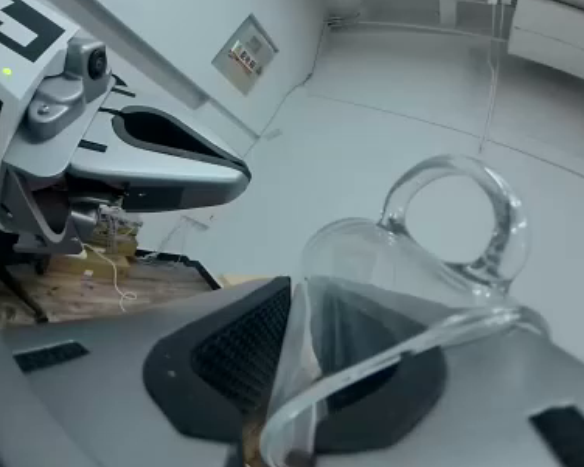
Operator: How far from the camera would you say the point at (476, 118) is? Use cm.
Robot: 122.3 centimetres
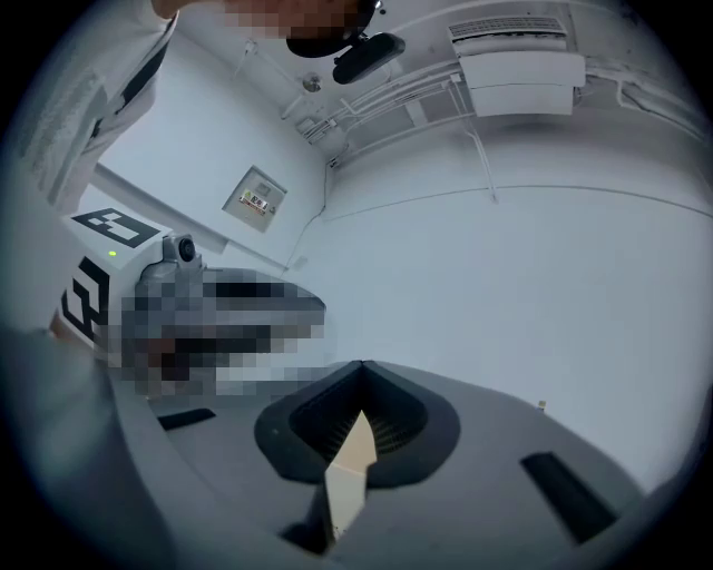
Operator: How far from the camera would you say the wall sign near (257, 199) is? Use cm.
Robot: 139.4 centimetres
